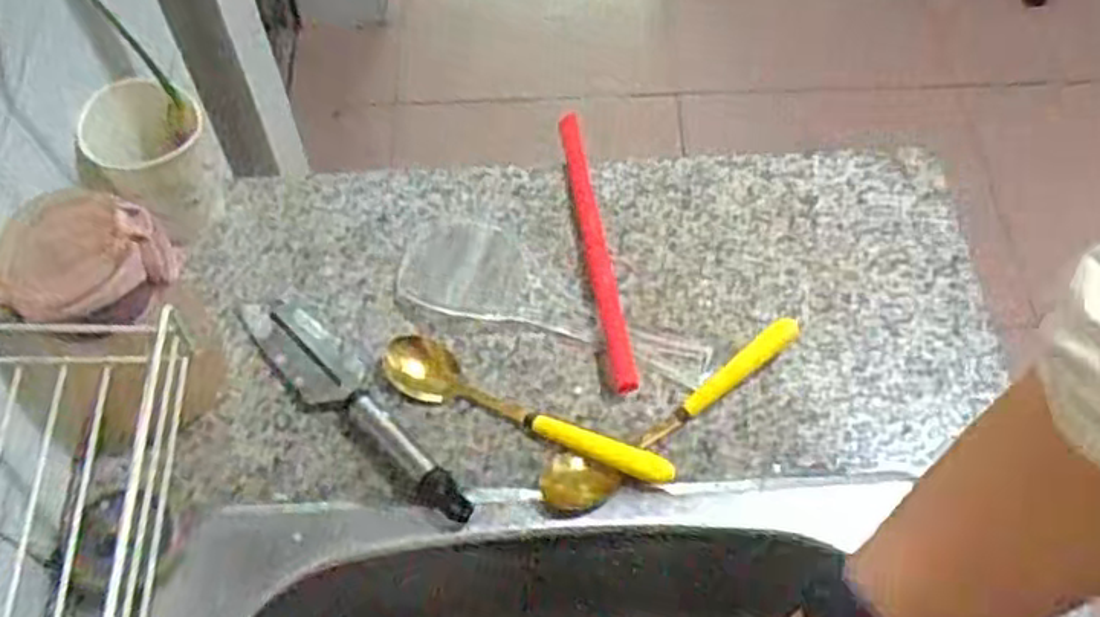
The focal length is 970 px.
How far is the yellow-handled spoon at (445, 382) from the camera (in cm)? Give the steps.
Edges: (387, 343), (668, 483)
Physical span across the view ≈ 17.6 cm
Span in the image = sqrt((668 - 387)^2 + (483 - 343)^2) = 314 px
Distance = focal length * physical span / span in the image = 970 * 17.6 / 314 = 54.4 cm
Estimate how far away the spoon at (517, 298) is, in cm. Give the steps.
Edges: (395, 276), (713, 350)
Physical span across the view ≈ 19.6 cm
Span in the image = sqrt((713 - 395)^2 + (350 - 276)^2) = 326 px
Distance = focal length * physical span / span in the image = 970 * 19.6 / 326 = 58.3 cm
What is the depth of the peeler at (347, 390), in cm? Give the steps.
Edges: (252, 302), (469, 519)
Physical span across the view ≈ 17.3 cm
Span in the image = sqrt((469 - 252)^2 + (519 - 302)^2) = 307 px
Distance = focal length * physical span / span in the image = 970 * 17.3 / 307 = 54.7 cm
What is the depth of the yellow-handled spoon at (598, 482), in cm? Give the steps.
Edges: (542, 497), (796, 339)
Physical span across the view ≈ 16.9 cm
Span in the image = sqrt((796 - 542)^2 + (497 - 339)^2) = 299 px
Distance = focal length * physical span / span in the image = 970 * 16.9 / 299 = 54.8 cm
